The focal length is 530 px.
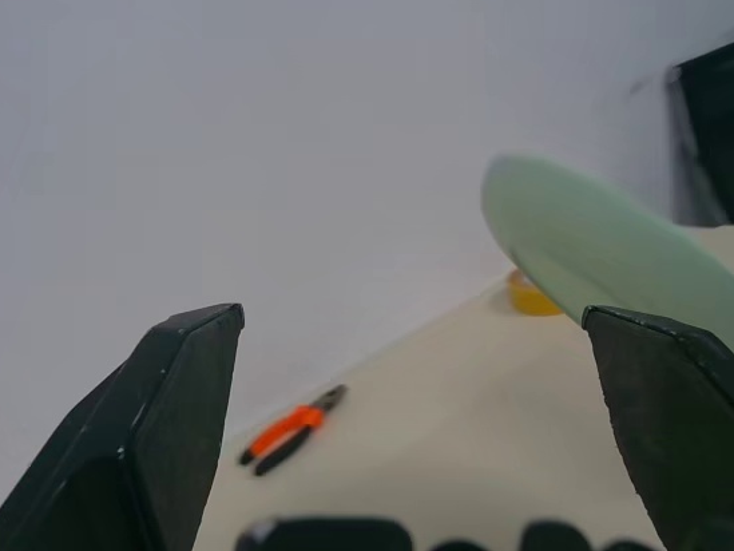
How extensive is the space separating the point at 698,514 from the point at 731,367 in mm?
20

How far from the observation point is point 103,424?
6.1 cm

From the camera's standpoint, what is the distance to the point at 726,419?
6.4 cm

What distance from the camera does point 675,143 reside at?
1001 mm

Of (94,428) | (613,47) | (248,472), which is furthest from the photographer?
(613,47)

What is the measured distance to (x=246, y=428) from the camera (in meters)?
0.620

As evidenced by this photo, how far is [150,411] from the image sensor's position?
0.063 meters

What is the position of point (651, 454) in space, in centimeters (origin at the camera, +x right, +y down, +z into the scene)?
(4.3, 2.7, 7.9)

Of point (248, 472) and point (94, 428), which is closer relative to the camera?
point (94, 428)

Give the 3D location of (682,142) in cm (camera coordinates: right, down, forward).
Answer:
(61.4, -25.9, 101.1)

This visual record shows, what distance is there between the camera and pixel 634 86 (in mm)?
907

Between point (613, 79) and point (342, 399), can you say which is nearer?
point (342, 399)

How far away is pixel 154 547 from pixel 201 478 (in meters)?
0.014

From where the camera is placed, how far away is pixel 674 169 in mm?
1012

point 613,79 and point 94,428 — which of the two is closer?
point 94,428

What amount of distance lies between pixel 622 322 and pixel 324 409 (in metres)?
0.537

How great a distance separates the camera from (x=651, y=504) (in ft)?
0.259

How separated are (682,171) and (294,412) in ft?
2.964

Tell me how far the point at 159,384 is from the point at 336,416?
548mm

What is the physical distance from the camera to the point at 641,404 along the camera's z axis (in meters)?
0.082

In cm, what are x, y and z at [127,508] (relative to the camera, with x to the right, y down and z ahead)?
(-2.7, 2.7, 6.0)

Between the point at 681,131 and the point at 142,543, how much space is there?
3.863 feet

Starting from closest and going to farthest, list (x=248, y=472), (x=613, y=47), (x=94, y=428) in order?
(x=94, y=428), (x=248, y=472), (x=613, y=47)
